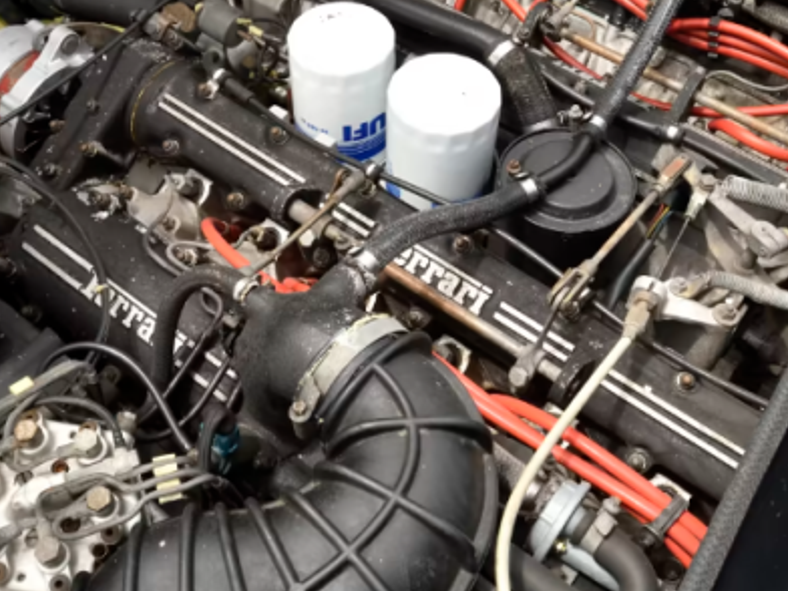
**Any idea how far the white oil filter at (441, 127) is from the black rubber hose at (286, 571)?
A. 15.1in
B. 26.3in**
A. 15.1in

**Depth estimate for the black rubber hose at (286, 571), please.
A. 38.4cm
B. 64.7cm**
B. 64.7cm

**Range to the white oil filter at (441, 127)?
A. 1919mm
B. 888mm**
B. 888mm

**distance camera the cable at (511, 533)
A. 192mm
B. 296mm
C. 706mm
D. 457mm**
C. 706mm

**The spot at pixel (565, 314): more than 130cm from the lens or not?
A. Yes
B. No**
B. No

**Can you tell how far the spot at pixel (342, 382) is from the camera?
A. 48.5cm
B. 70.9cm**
B. 70.9cm

